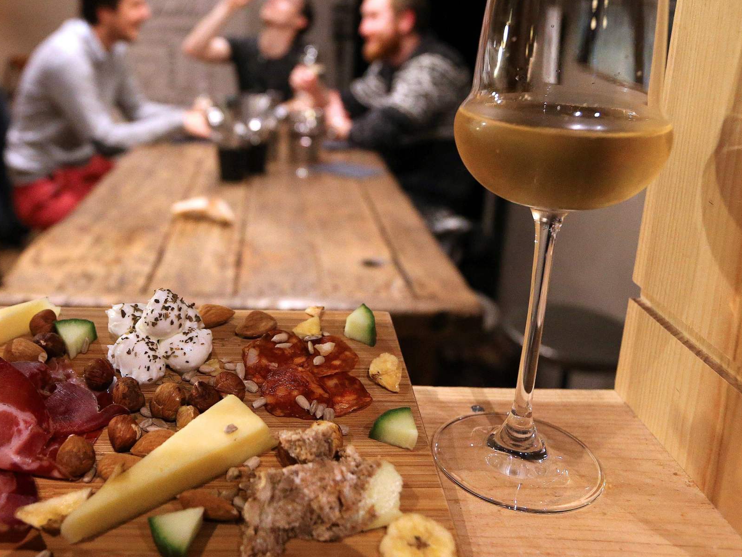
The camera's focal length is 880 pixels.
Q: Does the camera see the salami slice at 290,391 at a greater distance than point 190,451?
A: Yes.
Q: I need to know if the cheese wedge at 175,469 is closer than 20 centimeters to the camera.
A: No.
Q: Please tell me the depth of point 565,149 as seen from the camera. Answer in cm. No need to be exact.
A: 38 centimeters.
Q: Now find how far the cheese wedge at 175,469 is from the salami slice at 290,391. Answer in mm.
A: 82 millimeters.
